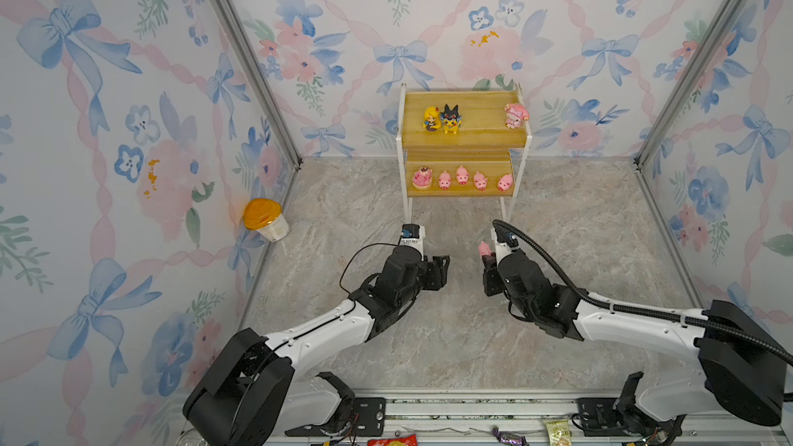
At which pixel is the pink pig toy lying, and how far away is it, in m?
(480, 182), 0.930 m
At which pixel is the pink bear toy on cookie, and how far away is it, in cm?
(422, 178), 92.7 cm
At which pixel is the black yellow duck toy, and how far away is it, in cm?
(451, 119), 77.9 cm
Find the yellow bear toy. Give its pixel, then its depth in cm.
(432, 119), 80.2 cm
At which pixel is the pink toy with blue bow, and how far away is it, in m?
(516, 113), 0.788 m
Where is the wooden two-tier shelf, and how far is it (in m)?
(469, 144), 0.803 m
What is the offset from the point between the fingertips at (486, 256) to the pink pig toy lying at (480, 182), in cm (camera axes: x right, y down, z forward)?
-0.6, -17.7, 8.2
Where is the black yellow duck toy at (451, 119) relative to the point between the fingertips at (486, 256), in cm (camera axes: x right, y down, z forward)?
-8.2, -30.7, -6.8
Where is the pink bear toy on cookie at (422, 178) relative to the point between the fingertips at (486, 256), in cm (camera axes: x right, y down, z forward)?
-15.4, -18.7, 8.0
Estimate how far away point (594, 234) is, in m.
1.05
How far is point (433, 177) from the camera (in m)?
0.96
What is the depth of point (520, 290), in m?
0.64
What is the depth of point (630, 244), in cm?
102.9
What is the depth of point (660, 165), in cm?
119.0
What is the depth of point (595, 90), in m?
1.07
